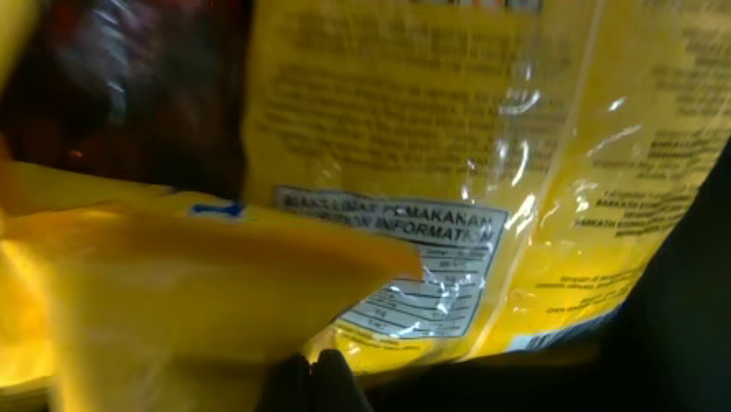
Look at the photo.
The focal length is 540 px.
distance between the spot at (451, 246) and the spot at (20, 363) (centimetres) = 7.5
the spot at (506, 150) vs the spot at (560, 312) nearer = spot at (506, 150)
front-most of the spot at (400, 315), the spot at (20, 363) = spot at (20, 363)
the spot at (89, 51) depth estimate (centimetres) = 7.9
the spot at (451, 246) depth estimate (centimetres) = 9.7
the spot at (707, 84) depth value (centimetres) = 9.8
